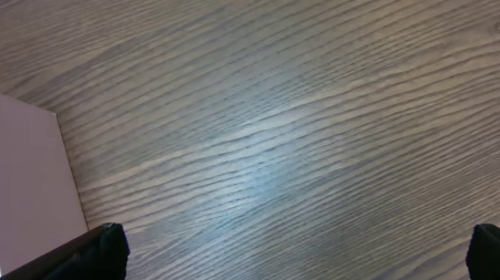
The lateral offset of the box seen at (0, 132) from the gripper fingertips is 204 mm left.
Measured from the camera, the box is 248 mm away.
